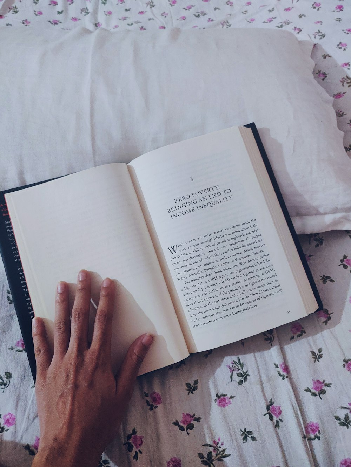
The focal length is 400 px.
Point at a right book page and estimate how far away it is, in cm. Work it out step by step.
Location: (221, 239)
Edge pixels: (185, 142), (256, 332)
Apparent span = sqrt((256 - 185)**2 + (332 - 142)**2) = 203 px
Physical span ~ 22.9 cm
Depth = focal length * physical span / apparent span = 400 * 22.9 / 203 = 45.1 cm
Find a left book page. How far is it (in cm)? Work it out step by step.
Location: (99, 249)
Edge pixels: (42, 185), (177, 361)
Apparent span = sqrt((177 - 42)**2 + (361 - 185)**2) = 222 px
Physical span ~ 25.0 cm
Depth = focal length * physical span / apparent span = 400 * 25.0 / 222 = 45.0 cm
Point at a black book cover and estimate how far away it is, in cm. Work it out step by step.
Location: (285, 213)
Edge pixels: (251, 123), (321, 308)
Apparent span = sqrt((321 - 251)**2 + (308 - 123)**2) = 198 px
Physical span ~ 23.5 cm
Depth = focal length * physical span / apparent span = 400 * 23.5 / 198 = 47.5 cm
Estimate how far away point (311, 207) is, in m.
0.47
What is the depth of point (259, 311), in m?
0.44
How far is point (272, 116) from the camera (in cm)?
47.2
